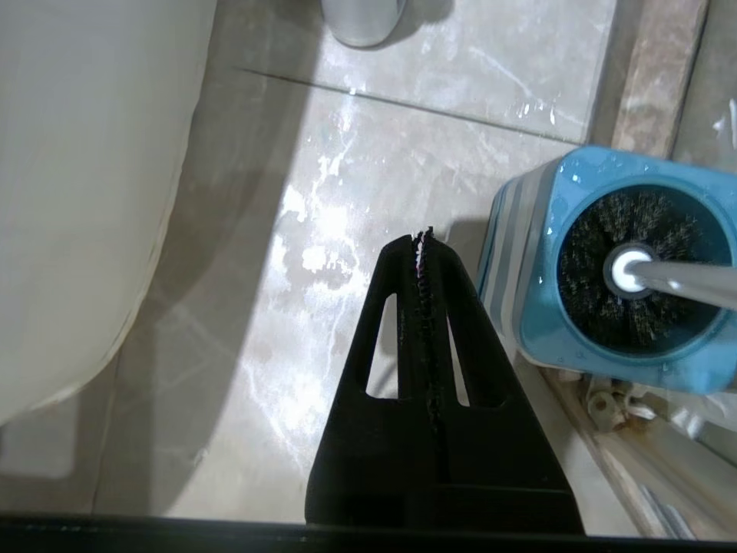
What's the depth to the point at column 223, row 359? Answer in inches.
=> Around 15.5 in.
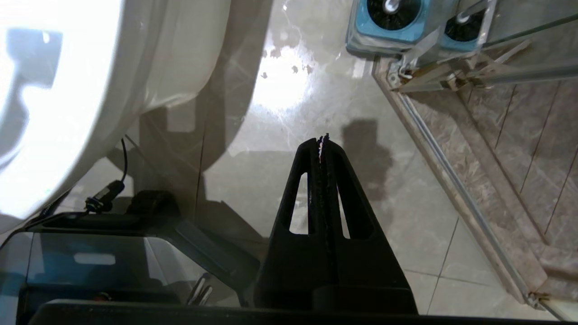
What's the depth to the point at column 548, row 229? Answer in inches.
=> Around 23.9 in.
